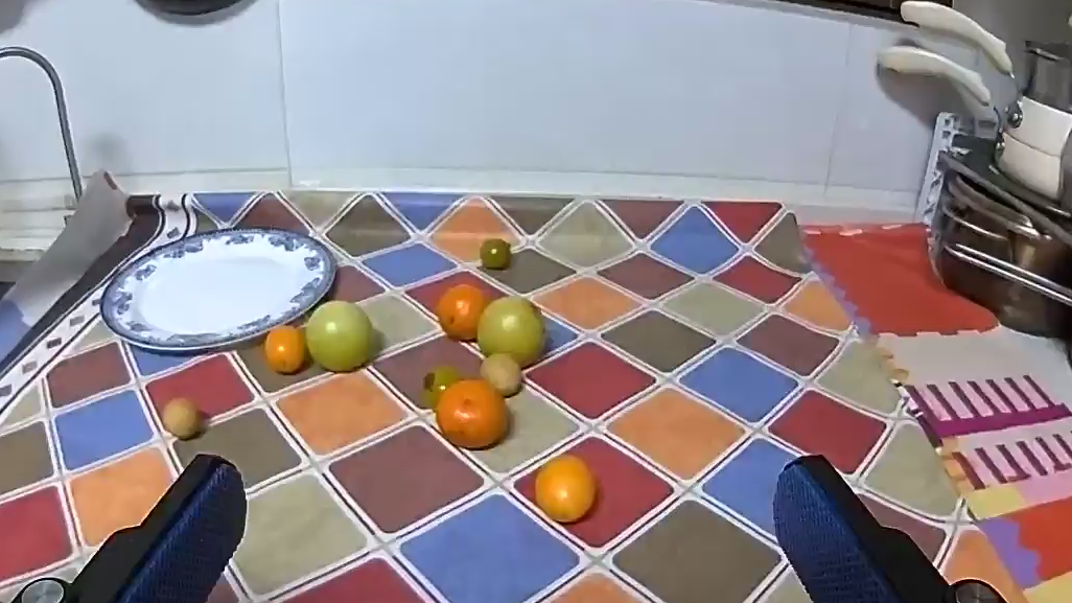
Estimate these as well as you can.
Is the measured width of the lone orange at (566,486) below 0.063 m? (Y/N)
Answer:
Y.
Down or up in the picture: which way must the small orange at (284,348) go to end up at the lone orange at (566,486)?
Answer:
Down.
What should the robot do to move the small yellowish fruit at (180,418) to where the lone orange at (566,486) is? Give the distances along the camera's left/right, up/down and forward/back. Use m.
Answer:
0.24 m right, 0.02 m down and 0.04 m back.
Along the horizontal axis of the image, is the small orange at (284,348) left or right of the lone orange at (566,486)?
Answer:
Left.
